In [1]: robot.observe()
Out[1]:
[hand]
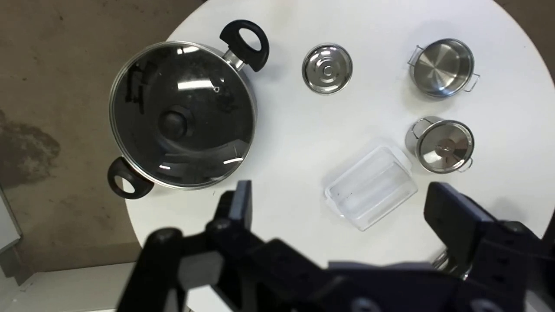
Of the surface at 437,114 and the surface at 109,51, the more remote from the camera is the surface at 109,51.
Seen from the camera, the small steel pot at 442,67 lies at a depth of 56.6 centimeters.
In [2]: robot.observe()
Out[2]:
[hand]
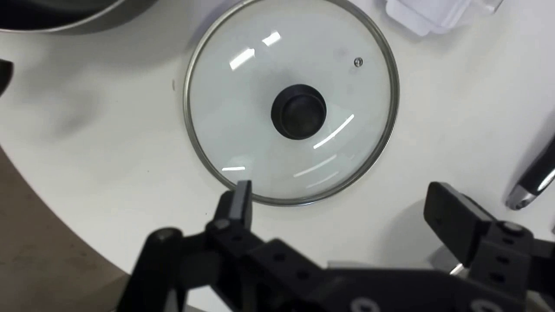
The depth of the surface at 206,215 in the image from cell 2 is 39.7 centimeters.
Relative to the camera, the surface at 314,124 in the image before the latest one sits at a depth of 62.5 centimeters.
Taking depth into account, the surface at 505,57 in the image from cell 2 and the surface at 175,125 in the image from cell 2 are 38.5 centimeters apart.
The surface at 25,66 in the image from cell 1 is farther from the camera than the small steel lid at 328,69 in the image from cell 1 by 79.7 centimeters.
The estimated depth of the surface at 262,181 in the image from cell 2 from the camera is 38.5 centimeters.
